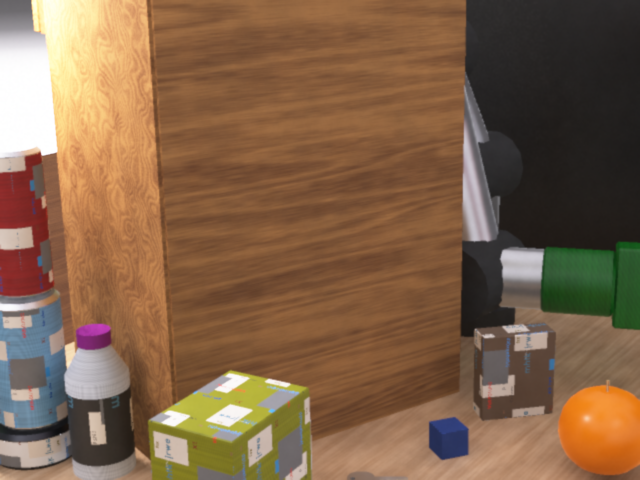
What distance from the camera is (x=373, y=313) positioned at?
1.003 meters

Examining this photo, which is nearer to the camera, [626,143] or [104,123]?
[104,123]

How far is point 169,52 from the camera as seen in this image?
2.696ft

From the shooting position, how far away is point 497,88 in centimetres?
152.4

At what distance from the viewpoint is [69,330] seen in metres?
3.406

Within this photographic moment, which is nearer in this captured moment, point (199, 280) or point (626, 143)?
point (199, 280)

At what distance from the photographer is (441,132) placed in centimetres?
100.3

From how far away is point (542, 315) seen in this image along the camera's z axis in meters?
1.310

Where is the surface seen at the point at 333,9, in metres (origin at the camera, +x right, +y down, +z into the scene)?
(0.012, -0.199, 0.901)

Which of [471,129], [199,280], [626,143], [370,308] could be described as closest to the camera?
[199,280]

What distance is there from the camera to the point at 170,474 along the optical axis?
27.76 inches

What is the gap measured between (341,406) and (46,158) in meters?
5.474

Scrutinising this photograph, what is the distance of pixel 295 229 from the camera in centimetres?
92.9

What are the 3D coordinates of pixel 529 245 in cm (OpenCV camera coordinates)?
(31.2, 0.8, 155.4)

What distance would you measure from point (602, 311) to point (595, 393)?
0.634ft

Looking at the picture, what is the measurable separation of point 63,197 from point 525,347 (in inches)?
18.80

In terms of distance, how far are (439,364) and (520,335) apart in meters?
0.100
